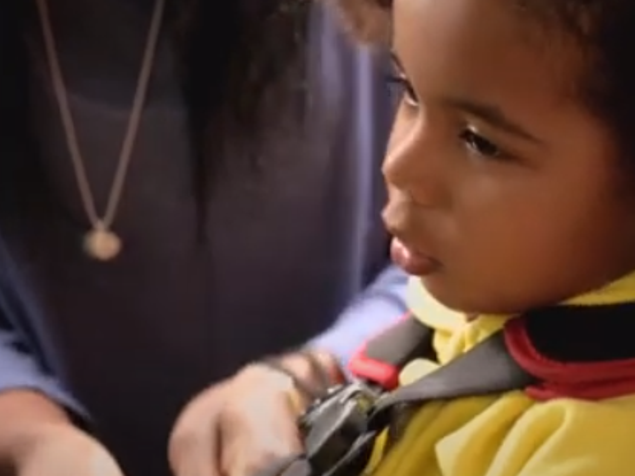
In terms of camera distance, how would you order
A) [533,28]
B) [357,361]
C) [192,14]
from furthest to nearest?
[192,14]
[357,361]
[533,28]

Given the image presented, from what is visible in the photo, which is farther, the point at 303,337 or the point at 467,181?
the point at 303,337

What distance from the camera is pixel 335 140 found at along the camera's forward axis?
971 mm

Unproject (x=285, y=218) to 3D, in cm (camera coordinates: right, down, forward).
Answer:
(-2, -1, 98)

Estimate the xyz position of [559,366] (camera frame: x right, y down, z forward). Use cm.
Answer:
(11, 6, 64)

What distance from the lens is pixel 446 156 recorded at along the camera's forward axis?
2.09 feet

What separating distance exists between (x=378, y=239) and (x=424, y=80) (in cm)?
38

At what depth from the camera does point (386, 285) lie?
0.96 meters

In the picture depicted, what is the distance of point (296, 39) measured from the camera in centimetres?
94

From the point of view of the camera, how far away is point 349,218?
989 millimetres

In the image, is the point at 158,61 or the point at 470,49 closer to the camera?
the point at 470,49

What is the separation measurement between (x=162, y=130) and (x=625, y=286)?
0.38 m

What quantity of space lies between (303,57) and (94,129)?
0.14 m

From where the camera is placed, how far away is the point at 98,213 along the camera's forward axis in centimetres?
95

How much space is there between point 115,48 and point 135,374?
0.72 ft

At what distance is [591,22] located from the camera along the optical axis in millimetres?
591

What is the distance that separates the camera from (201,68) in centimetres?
93

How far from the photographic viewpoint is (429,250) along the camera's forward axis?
2.18 feet

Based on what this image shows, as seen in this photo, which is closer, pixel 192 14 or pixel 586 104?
pixel 586 104

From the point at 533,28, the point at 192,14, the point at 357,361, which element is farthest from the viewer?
the point at 192,14

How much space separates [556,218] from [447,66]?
83mm

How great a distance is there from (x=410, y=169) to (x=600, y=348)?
0.12 metres

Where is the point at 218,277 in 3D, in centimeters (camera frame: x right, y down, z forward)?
(-7, 3, 97)
